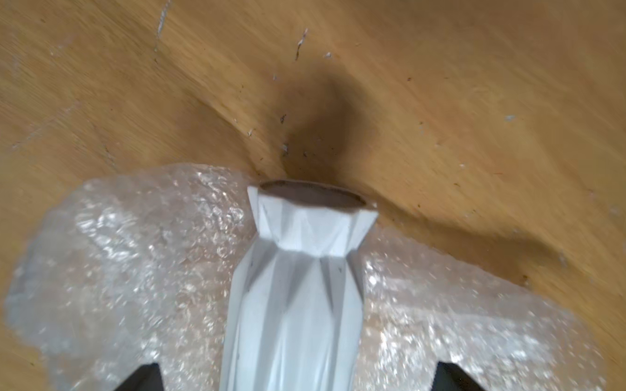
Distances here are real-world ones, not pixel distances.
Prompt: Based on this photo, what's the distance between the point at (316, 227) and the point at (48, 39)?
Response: 7.6 inches

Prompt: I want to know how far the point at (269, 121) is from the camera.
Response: 8.1 inches

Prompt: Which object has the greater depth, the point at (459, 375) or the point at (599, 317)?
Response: The point at (599, 317)

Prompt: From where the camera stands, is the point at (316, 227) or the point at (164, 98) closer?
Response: The point at (316, 227)

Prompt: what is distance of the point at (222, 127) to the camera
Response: 7.9 inches

